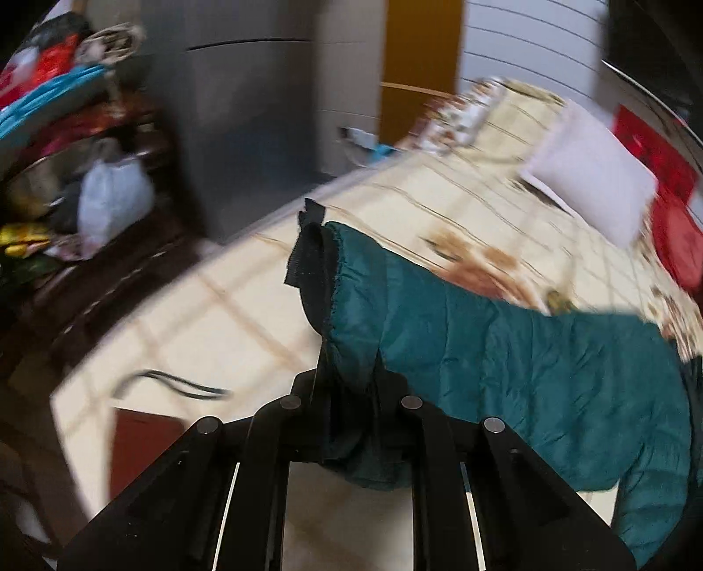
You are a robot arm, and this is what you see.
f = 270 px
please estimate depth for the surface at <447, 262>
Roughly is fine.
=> 12 inches
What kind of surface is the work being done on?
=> A bed with a patterned cover
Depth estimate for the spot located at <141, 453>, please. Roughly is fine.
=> 5 inches
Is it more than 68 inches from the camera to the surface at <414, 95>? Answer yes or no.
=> no
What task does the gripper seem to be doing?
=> Handling or folding a garment
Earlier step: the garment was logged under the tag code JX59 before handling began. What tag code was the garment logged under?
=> The garment was logged under tag code JX59.
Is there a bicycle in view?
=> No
